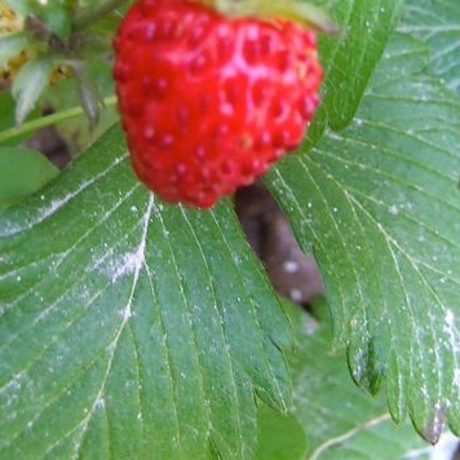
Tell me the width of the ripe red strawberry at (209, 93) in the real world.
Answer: Something like 0.014 m.
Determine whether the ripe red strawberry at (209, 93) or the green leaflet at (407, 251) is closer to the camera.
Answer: The ripe red strawberry is closer.
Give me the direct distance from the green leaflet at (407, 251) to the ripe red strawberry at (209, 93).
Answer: My estimate is 0.034 m.
